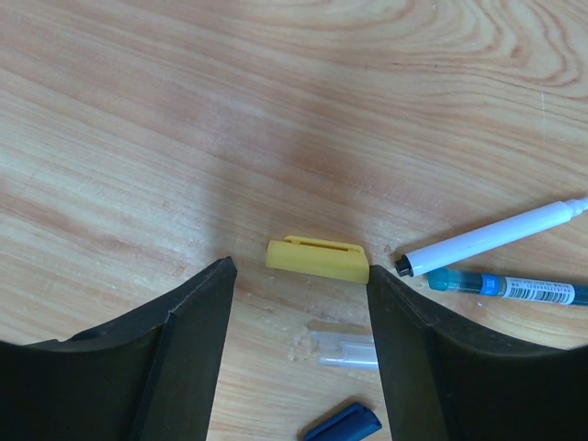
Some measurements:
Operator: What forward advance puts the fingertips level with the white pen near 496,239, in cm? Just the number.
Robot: 0.7
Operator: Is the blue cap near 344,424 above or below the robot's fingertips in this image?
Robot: below
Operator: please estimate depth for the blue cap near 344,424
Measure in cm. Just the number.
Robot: 16.5
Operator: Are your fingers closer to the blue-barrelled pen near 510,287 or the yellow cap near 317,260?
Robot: yellow cap
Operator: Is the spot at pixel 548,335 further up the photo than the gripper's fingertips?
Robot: no
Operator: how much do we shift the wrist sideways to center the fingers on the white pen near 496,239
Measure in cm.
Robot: 8.0 right
